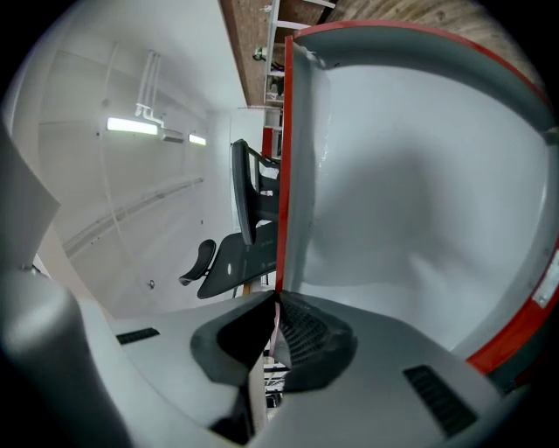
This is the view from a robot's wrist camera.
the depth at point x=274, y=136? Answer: 444cm
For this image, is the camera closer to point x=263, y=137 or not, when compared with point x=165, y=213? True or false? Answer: False
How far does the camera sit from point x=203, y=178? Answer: 520cm
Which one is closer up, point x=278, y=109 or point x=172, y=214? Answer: Point x=172, y=214
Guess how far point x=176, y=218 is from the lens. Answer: 353cm
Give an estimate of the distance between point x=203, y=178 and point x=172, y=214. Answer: 261cm
